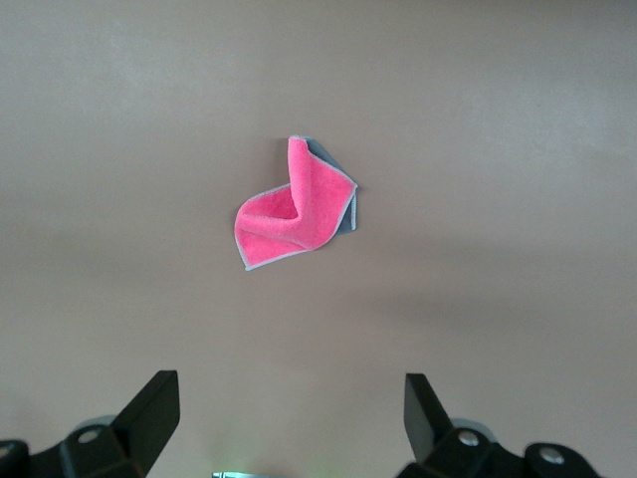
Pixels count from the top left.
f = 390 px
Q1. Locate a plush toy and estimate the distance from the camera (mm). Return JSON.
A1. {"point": null, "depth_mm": null}

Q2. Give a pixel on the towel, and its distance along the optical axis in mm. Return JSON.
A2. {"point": [295, 208], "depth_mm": 557}

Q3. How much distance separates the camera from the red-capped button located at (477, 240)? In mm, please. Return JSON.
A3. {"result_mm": null}

